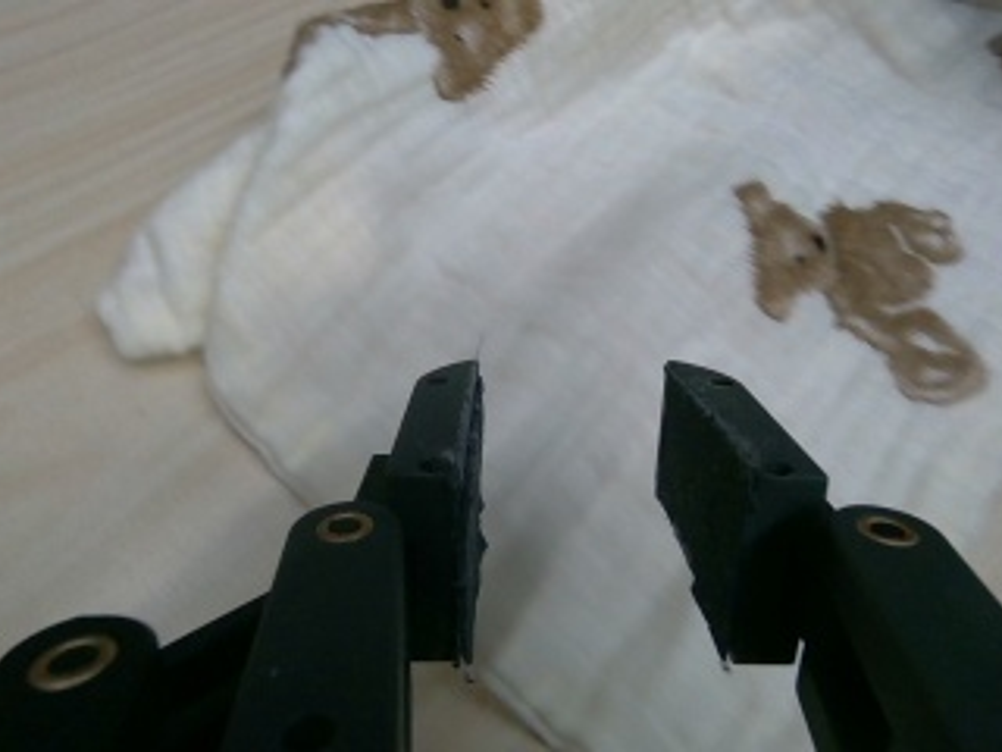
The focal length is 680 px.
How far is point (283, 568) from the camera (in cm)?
6.4
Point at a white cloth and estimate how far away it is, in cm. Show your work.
Location: (414, 233)
Edges: (374, 38), (979, 521)
Apparent size = sqrt((979 - 374)**2 + (521 - 38)**2) = 774 px
True size ~ 21.1 cm
Depth = focal length * true size / apparent size = 680 * 21.1 / 774 = 18.5 cm
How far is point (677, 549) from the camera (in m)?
0.146
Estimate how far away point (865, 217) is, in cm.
19.9
